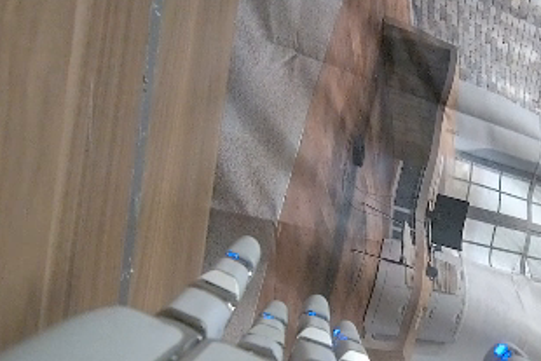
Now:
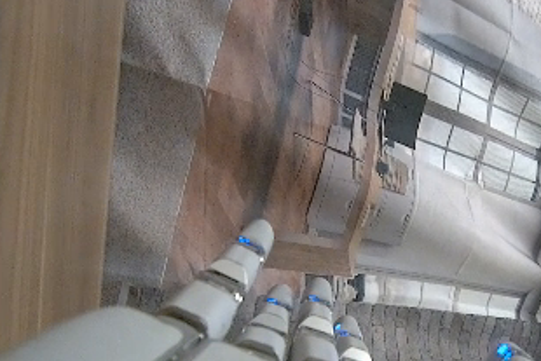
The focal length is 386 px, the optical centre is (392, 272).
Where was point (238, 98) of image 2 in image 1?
[303, 226]
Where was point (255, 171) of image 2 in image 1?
[317, 287]
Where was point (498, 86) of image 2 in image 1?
[535, 186]
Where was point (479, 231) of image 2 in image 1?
[531, 322]
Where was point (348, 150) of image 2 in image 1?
[399, 259]
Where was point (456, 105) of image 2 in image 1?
[497, 207]
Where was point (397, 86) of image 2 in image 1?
[440, 197]
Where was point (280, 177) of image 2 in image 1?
[339, 289]
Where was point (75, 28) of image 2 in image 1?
[184, 197]
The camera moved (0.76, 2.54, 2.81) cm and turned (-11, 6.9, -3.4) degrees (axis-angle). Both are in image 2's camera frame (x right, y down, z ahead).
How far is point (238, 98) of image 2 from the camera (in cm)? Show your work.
Same point in image 1: (303, 226)
Lens distortion: small, but non-square pixels can throw off triangulation
Estimated depth ≈ 46.5 cm
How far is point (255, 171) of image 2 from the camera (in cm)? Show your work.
Same point in image 1: (317, 287)
Lens distortion: small, but non-square pixels can throw off triangulation
Estimated depth ≈ 50.2 cm
